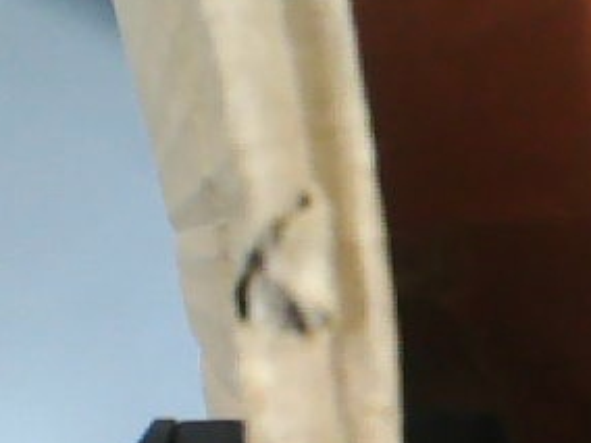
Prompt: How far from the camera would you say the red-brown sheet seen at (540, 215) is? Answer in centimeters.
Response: 12.5

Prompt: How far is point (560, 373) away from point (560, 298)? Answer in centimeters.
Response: 1.3

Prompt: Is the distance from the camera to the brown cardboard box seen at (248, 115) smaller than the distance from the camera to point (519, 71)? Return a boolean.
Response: True

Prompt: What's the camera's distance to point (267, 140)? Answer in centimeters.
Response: 6.9

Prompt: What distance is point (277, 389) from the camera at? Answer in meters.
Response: 0.070

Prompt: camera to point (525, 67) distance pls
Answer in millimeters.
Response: 117

